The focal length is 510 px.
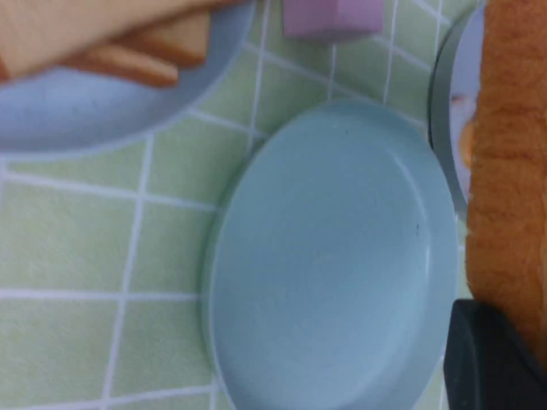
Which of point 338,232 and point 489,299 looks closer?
point 489,299

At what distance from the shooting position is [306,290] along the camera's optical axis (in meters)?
0.250

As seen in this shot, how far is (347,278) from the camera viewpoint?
0.887 ft

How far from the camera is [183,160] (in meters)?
0.208

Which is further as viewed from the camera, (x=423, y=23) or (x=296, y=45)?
(x=423, y=23)

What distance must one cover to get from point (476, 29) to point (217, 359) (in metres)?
0.289

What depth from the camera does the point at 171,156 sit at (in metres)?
0.205

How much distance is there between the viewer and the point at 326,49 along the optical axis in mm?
265

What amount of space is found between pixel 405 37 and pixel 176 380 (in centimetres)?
23.5

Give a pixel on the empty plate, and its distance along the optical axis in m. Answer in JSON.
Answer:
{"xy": [326, 256], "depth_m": 0.260}

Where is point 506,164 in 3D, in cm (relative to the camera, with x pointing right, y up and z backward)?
(5.0, 0.9, -10.8)

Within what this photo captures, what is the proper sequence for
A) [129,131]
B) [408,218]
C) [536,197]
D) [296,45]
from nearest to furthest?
[536,197] → [129,131] → [296,45] → [408,218]

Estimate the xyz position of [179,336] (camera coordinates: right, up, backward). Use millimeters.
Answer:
(-37, -52, -205)

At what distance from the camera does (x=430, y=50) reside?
33.0 centimetres

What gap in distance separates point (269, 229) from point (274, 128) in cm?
4.7

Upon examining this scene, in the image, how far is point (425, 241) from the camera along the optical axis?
0.318 m

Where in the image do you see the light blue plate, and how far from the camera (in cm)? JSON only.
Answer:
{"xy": [52, 114], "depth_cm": 17.0}

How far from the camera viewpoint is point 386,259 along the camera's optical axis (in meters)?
0.293

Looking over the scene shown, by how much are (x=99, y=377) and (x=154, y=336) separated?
2.4 cm
